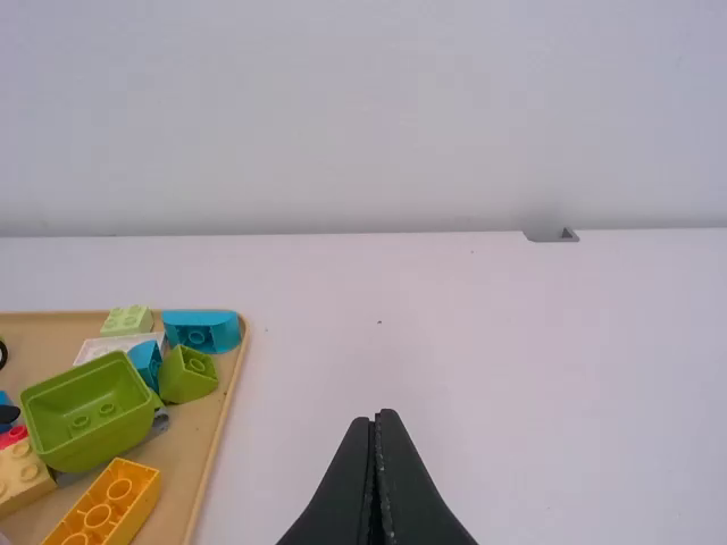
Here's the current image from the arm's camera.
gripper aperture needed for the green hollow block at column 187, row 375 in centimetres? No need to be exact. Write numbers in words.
four centimetres

